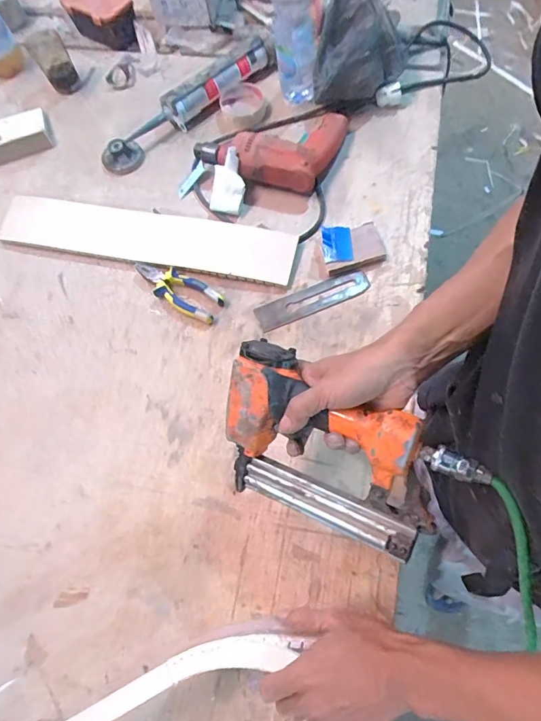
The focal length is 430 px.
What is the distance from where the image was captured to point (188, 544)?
21.96 inches

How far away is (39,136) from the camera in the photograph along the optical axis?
83.3cm

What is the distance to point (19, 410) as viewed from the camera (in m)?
0.647

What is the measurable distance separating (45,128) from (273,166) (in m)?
0.439

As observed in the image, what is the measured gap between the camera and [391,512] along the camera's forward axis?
0.405 m

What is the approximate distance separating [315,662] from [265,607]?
0.159 metres

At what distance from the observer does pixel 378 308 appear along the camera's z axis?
65.6 cm

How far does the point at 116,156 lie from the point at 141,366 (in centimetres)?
39.5

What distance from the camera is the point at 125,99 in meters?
0.892

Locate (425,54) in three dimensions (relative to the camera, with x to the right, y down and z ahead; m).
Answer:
(0.294, -0.573, 0.834)

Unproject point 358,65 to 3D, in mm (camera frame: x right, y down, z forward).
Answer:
(147, -482, 735)

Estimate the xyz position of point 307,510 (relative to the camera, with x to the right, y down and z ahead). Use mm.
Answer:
(40, 159, 447)

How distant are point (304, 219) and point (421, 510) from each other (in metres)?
0.515

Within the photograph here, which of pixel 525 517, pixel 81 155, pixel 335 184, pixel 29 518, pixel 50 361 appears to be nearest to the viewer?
pixel 525 517

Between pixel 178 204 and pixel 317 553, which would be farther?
pixel 178 204

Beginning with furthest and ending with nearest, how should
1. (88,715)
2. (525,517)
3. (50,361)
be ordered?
1. (50,361)
2. (88,715)
3. (525,517)

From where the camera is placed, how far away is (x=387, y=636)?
0.362 m

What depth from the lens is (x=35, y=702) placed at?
498mm

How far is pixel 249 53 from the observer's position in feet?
2.662

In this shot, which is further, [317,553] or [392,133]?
[392,133]

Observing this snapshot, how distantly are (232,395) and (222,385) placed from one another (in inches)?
7.39

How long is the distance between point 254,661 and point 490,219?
173.1 centimetres

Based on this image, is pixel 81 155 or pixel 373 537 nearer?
pixel 373 537
